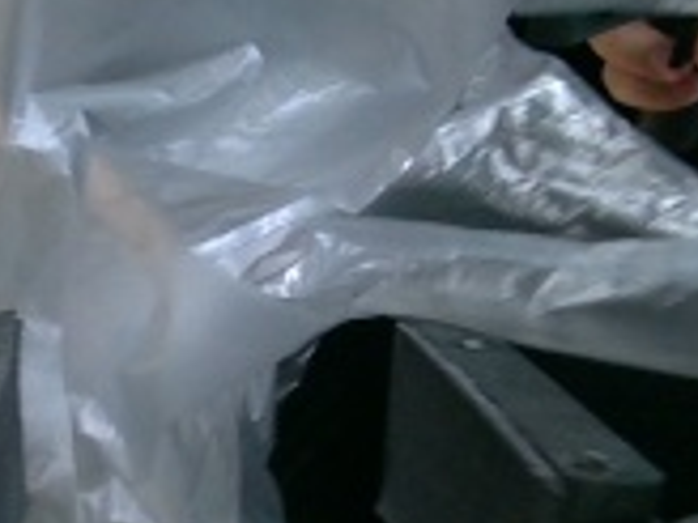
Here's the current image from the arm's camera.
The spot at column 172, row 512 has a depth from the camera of 9.8 centimeters.
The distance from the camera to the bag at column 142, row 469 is 9.9 centimeters.
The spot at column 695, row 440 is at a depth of 26.4 centimeters.
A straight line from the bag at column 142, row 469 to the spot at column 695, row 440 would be 20.0 centimeters long.
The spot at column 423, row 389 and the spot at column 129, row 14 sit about 6.0 centimeters from each other.
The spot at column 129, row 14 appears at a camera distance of 11.8 centimeters.
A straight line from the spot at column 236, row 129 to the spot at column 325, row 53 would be 2.2 centimeters long.
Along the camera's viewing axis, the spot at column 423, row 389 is 9.8 centimeters out.
